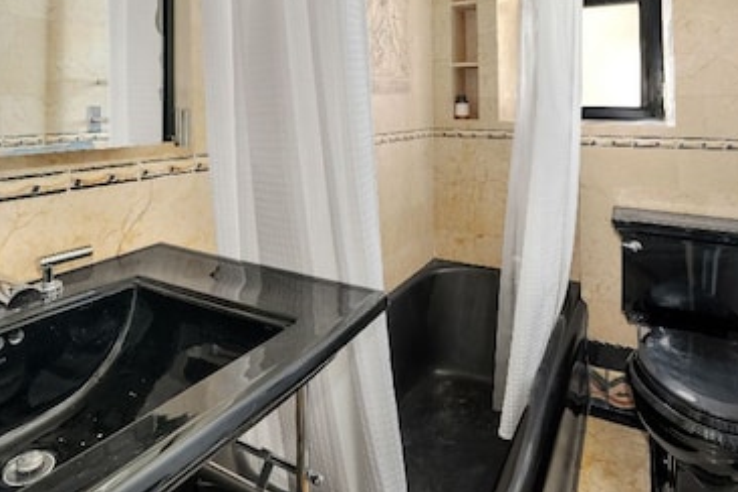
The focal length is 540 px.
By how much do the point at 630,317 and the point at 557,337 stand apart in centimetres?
38

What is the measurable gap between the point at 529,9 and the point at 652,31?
3.04 ft

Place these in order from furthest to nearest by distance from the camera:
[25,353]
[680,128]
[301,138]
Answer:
1. [680,128]
2. [301,138]
3. [25,353]

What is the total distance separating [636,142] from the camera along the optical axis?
2176mm

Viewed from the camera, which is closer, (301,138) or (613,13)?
(301,138)

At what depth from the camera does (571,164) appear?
6.00ft

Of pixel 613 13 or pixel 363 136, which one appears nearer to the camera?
pixel 363 136

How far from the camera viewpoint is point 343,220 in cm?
99

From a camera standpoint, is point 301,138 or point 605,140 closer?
point 301,138

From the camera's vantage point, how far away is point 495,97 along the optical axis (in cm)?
242

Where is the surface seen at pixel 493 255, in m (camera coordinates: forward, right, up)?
(2.56, 0.57, -0.03)

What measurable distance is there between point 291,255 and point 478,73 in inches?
69.9

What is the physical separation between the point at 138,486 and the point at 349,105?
26.4 inches

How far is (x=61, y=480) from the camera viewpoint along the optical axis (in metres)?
0.47

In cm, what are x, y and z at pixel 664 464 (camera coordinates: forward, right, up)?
(195, 99, -73)

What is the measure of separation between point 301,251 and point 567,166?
1135 millimetres

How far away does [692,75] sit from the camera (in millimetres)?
2041

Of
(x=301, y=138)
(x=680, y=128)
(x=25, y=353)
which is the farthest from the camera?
(x=680, y=128)

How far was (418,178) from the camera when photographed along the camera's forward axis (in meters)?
2.47

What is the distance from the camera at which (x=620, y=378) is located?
2.33 m

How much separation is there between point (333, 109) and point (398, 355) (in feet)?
4.55

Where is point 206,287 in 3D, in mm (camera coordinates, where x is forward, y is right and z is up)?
(931, -282, -68)

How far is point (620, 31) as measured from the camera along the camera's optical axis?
7.96ft
